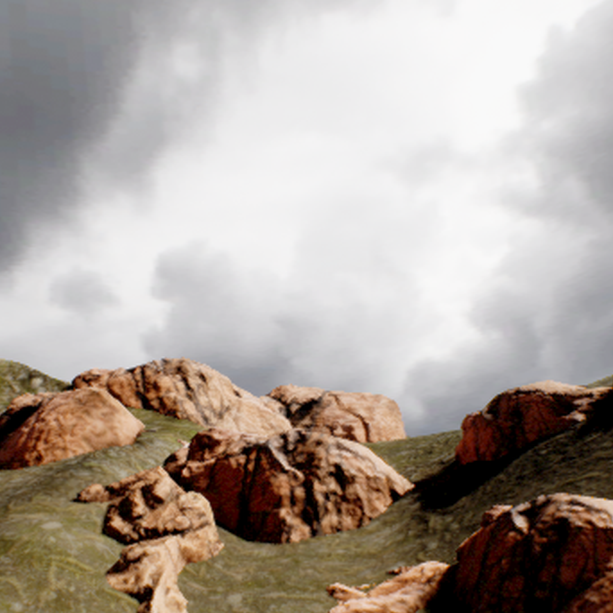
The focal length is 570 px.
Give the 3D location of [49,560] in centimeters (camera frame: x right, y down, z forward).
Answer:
(-938, 931, 1908)

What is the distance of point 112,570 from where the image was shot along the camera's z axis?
19.6 metres

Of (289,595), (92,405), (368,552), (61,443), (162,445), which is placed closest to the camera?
(289,595)

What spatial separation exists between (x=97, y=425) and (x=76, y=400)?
230 cm

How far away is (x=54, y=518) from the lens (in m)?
22.3

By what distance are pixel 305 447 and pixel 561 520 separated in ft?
54.8

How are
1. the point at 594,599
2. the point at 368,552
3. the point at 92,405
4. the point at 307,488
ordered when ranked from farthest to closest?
the point at 92,405, the point at 307,488, the point at 368,552, the point at 594,599

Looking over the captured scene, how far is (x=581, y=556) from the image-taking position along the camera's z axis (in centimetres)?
1442

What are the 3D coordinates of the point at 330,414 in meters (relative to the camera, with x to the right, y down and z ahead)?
(2.62, 13.08, 65.34)

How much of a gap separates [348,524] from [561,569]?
1444 cm

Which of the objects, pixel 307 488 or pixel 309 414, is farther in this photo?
pixel 309 414

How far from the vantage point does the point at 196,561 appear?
73.6ft

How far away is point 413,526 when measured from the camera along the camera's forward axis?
24905mm

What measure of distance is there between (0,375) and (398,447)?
44318 millimetres

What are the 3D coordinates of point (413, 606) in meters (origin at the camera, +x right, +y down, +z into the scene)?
(3.28, 9.38, 16.79)

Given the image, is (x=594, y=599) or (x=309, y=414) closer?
(x=594, y=599)

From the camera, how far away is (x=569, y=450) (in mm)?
23402

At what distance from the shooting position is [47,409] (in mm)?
36080

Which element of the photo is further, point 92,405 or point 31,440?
point 92,405

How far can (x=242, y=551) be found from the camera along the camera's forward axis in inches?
976

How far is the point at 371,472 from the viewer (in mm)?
29639

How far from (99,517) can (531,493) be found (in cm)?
1782

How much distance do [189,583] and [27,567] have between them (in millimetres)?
5910
